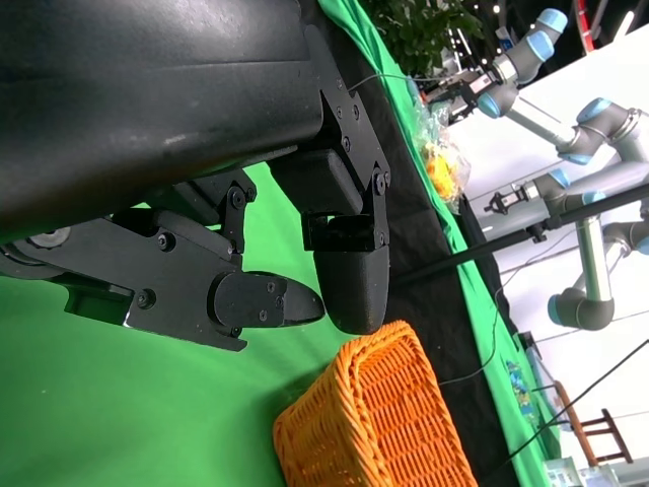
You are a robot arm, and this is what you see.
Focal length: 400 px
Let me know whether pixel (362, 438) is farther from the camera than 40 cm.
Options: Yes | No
No
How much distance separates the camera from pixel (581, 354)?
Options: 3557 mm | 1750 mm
1750 mm
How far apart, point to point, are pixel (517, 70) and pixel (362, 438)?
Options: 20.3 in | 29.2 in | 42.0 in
42.0 in
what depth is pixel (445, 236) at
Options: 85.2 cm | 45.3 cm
85.2 cm
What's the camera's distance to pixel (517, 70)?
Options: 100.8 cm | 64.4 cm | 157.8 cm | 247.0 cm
100.8 cm
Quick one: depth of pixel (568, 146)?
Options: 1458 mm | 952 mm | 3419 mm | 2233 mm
1458 mm
